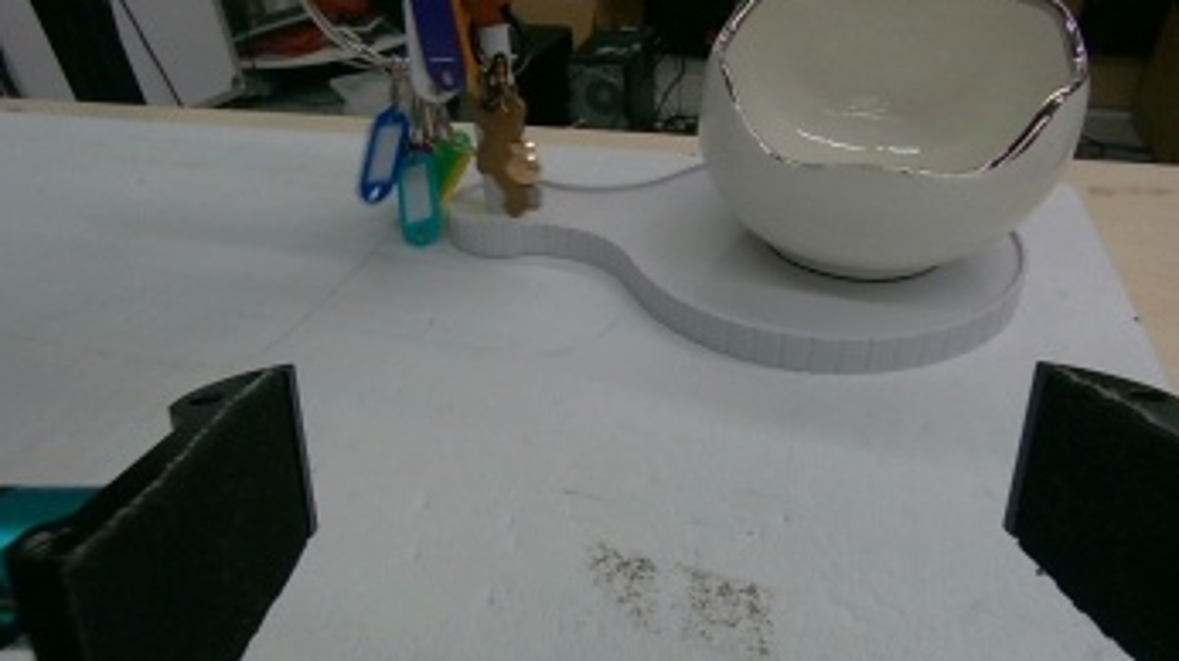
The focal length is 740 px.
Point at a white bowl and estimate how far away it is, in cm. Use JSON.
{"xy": [894, 114], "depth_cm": 31.5}
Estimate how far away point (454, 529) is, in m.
0.219
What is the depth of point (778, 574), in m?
0.201
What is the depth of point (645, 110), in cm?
183.6
